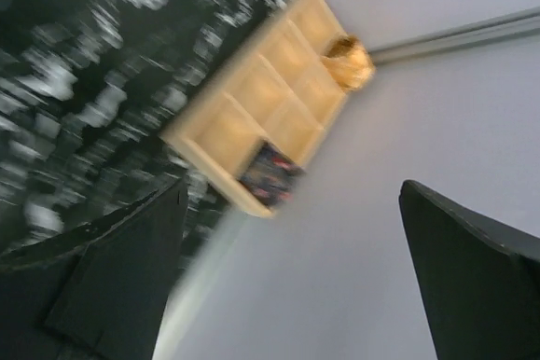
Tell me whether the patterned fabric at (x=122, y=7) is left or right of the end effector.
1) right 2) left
2
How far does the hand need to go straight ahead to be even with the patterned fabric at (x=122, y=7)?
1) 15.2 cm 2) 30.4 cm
2
